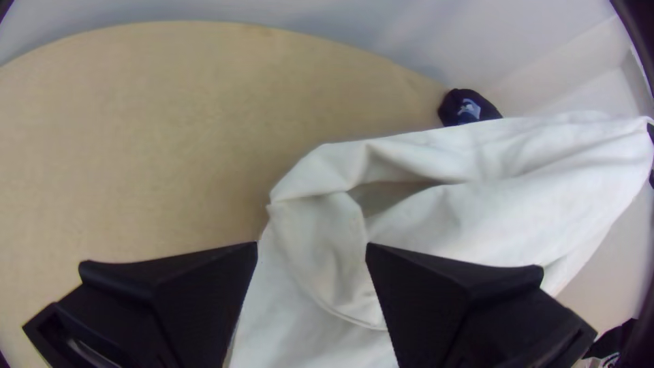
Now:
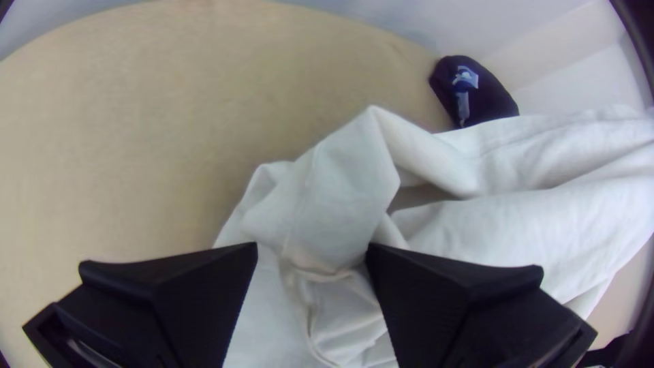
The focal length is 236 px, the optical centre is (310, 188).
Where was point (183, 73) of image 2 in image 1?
[252, 90]
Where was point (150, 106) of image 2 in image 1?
[227, 113]
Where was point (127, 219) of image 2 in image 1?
[205, 199]
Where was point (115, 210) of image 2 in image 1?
[194, 191]
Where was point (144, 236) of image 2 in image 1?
[220, 213]
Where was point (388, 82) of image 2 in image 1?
[404, 112]
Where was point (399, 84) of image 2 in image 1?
[412, 114]
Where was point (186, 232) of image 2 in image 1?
[255, 213]
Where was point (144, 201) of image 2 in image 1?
[222, 186]
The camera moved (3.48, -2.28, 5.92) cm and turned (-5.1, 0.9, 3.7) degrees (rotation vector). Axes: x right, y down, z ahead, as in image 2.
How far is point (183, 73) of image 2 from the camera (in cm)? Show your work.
Same point in image 1: (252, 90)
Lens distortion: too large to triangulate
Depth by eye: about 16.3 cm
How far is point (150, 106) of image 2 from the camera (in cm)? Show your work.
Same point in image 1: (227, 113)
Lens distortion: too large to triangulate
Depth by eye: about 14.6 cm
